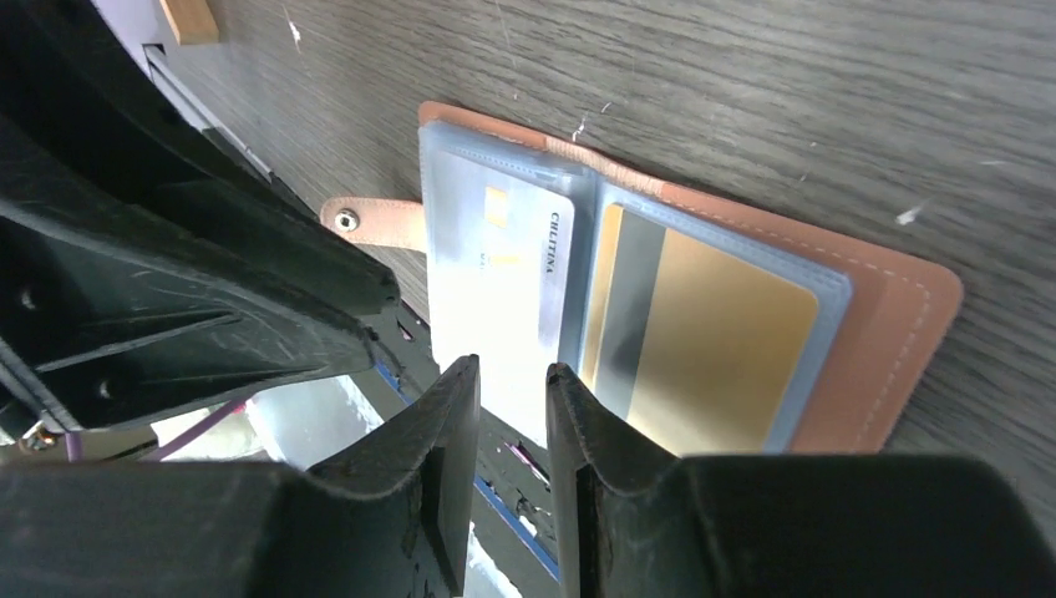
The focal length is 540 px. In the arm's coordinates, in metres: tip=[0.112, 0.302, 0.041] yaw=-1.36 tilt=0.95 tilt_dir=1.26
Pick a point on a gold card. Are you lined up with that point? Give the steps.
Gold card: pixel (710, 363)
Going straight down, the gripper lands at: (584, 338)
Error right in the picture ≈ 0.048 m
Error up in the picture ≈ 0.018 m (measured parallel to the ground, though from here the point appears below the landing spot)
Picture right, in the arm's axes = (cos(yaw), sin(yaw)) = (cos(-1.36), sin(-1.36)) = (0.209, -0.978)
Picture up, in the arm's axes = (-sin(yaw), cos(yaw)) = (0.978, 0.209)
Move = error right · picture right + error up · picture up = 0.048 · (0.209, -0.978) + 0.018 · (0.978, 0.209) = (0.028, -0.043) m
Goal = tip + move = (0.112, 0.302) + (0.028, -0.043) = (0.140, 0.259) m
Distance to move = √(0.028² + (-0.043)²) = 0.051 m
Lined up (within 0.02 m)? 0.051 ≥ 0.02, so no
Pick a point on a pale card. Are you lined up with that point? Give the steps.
Pale card: pixel (493, 299)
Going straight down, the gripper lands at: (584, 338)
Error right in the picture ≈ -0.025 m
Error up in the picture ≈ 0.009 m
Picture right, in the arm's axes = (cos(yaw), sin(yaw)) = (cos(-1.36), sin(-1.36)) = (0.209, -0.978)
Picture up, in the arm's axes = (-sin(yaw), cos(yaw)) = (0.978, 0.209)
Move = error right · picture right + error up · picture up = -0.025 · (0.209, -0.978) + 0.009 · (0.978, 0.209) = (0.004, 0.026) m
Goal = tip + move = (0.112, 0.302) + (0.004, 0.026) = (0.116, 0.328) m
Distance to move = √(0.004² + 0.026²) = 0.026 m
Lined up (within 0.02 m)? 0.026 ≥ 0.02, so no
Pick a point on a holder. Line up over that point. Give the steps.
Holder: pixel (897, 363)
Going straight down, the gripper lands at: (584, 338)
Error right in the picture ≈ 0.079 m
Error up in the picture ≈ 0.030 m (measured parallel to the ground, though from here the point appears below the landing spot)
Picture right, in the arm's axes = (cos(yaw), sin(yaw)) = (cos(-1.36), sin(-1.36)) = (0.209, -0.978)
Picture up, in the arm's axes = (-sin(yaw), cos(yaw)) = (0.978, 0.209)
Move = error right · picture right + error up · picture up = 0.079 · (0.209, -0.978) + 0.030 · (0.978, 0.209) = (0.046, -0.071) m
Goal = tip + move = (0.112, 0.302) + (0.046, -0.071) = (0.158, 0.231) m
Distance to move = √(0.046² + (-0.071)²) = 0.085 m
Lined up to begin with (within 0.02 m)? 0.085 ≥ 0.02, so no
